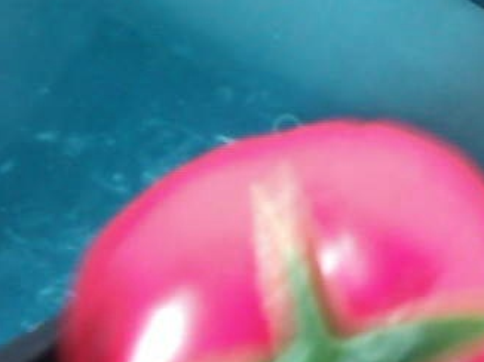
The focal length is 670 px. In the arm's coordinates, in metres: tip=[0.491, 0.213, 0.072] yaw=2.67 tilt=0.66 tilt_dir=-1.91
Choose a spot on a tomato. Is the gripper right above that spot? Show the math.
Tomato: at (330, 331)
Spot straight below the gripper: (323, 324)
Error right in the image ≈ 0.004 m
Error up in the image ≈ -0.002 m
Image right, in the arm's axes = (cos(yaw), sin(yaw)) = (cos(2.67), sin(2.67)) = (-0.891, 0.454)
Image up, in the arm's axes = (-sin(yaw), cos(yaw)) = (-0.454, -0.891)
Move = error right × image right + error up × image up = 0.004 × (-0.891, 0.454) + (-0.002) × (-0.454, -0.891) = (-0.003, 0.004) m
Goal = tip + move = (0.491, 0.213) + (-0.003, 0.004) = (0.488, 0.217) m
Length of the move = √((-0.003)² + 0.004²) = 0.005 m
Lined up (within 0.02 m)? 0.005 < 0.02, so yes
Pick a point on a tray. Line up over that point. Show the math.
Tray: at (128, 34)
Spot straight below the gripper: (323, 324)
Error right in the image ≈ -0.048 m
Error up in the image ≈ 0.068 m
Image right, in the arm's axes = (cos(yaw), sin(yaw)) = (cos(2.67), sin(2.67)) = (-0.891, 0.454)
Image up, in the arm's axes = (-sin(yaw), cos(yaw)) = (-0.454, -0.891)
Move = error right × image right + error up × image up = -0.048 × (-0.891, 0.454) + 0.068 × (-0.454, -0.891) = (0.012, -0.082) m
Goal = tip + move = (0.491, 0.213) + (0.012, -0.082) = (0.503, 0.131) m
Length of the move = √(0.012² + (-0.082)²) = 0.083 m
Lined up already (within 0.02 m)? 0.083 ≥ 0.02, so no
